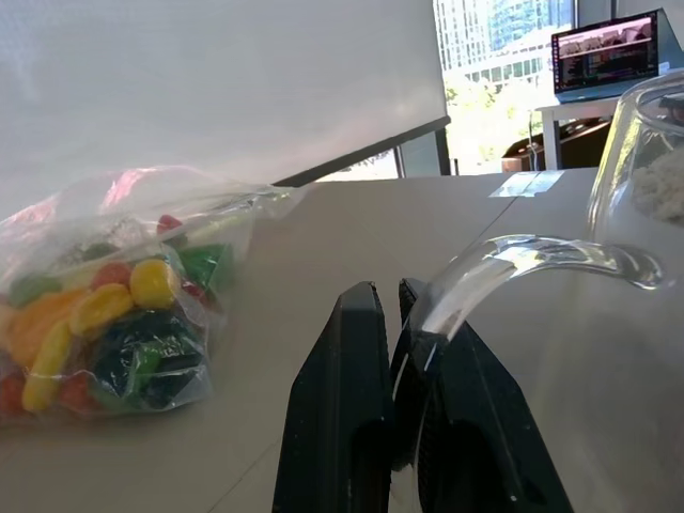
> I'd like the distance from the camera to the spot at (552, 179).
~46.0 centimetres
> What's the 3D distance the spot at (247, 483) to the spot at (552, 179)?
~43.3 centimetres
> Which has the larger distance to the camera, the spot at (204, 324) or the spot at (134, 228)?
the spot at (134, 228)
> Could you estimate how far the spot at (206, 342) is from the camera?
~24.9 centimetres
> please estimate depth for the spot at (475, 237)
~36.3 centimetres
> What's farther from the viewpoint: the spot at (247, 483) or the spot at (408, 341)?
the spot at (247, 483)
